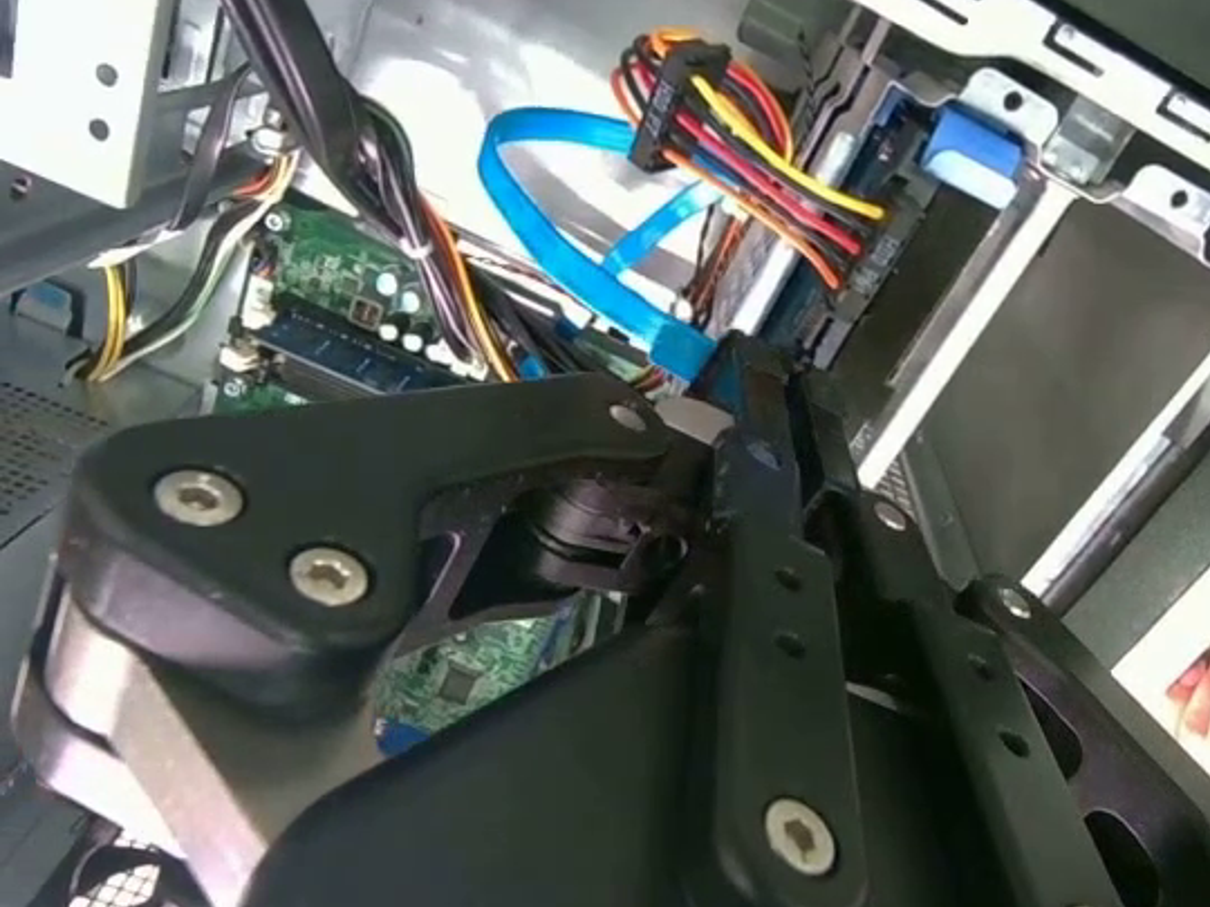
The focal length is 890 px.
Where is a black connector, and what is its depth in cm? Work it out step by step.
Position in the image: (689, 61)
Edges: (654, 170), (704, 43)
Span in the image = sqrt((704 - 654)^2 + (170 - 43)^2) = 136 px
Actual span: about 2.4 cm
Distance = focal length * actual span / span in the image = 890 * 2.4 / 136 = 15.7 cm
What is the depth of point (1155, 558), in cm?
17.5
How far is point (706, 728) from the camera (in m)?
0.07
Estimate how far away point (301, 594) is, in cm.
6.6
